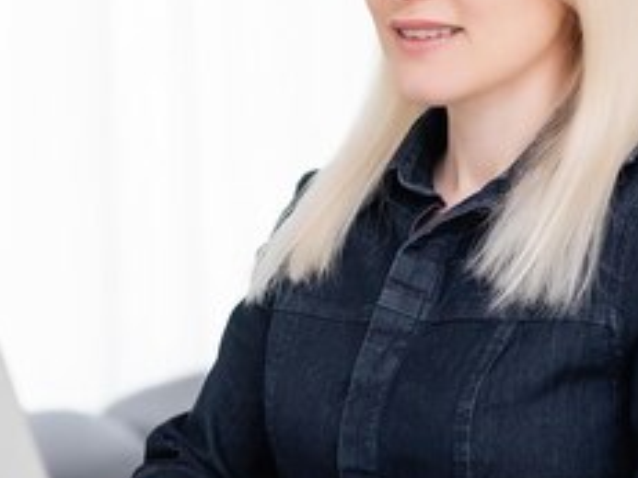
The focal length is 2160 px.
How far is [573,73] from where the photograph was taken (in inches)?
73.0

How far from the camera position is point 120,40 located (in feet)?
12.6

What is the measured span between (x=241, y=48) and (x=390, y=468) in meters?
2.36

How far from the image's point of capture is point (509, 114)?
1849 mm

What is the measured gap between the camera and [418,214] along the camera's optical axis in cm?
190

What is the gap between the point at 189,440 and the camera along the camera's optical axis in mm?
1985

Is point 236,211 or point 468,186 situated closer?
point 468,186

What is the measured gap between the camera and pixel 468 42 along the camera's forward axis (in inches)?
70.0

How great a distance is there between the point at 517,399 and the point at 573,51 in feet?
1.06

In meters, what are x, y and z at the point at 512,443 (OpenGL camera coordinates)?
(0.15, -0.16, -1.72)

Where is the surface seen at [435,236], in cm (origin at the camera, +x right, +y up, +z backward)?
(10, 0, -183)

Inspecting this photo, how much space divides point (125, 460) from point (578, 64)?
163 cm

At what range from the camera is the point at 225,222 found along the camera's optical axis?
4065mm

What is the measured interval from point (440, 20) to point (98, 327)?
6.91ft

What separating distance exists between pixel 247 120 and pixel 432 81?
232 centimetres

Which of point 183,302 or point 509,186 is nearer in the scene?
point 509,186

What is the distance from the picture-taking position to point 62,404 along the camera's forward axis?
375 cm

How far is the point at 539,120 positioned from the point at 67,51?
1.97 m

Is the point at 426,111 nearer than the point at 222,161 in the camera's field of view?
Yes

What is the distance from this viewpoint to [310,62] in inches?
167

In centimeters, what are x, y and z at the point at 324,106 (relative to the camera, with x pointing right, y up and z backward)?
(1, 26, -429)
